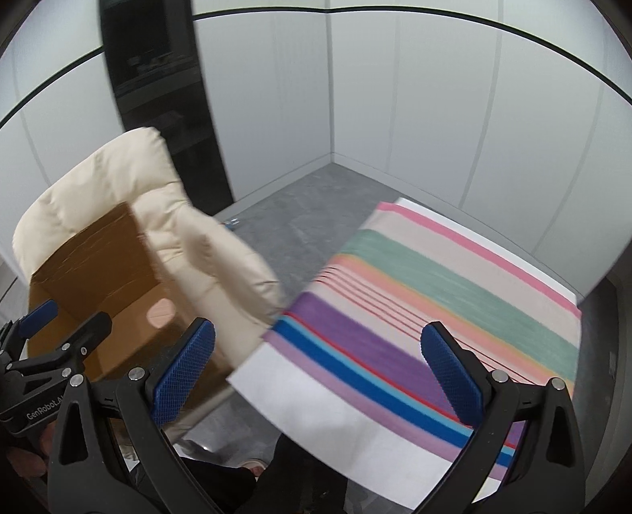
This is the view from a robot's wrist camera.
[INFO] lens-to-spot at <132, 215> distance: 0.301 metres
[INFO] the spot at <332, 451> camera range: 0.247 metres
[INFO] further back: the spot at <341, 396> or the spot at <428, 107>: the spot at <428, 107>
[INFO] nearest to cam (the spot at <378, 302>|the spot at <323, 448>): the spot at <323, 448>
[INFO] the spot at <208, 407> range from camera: 0.344 metres
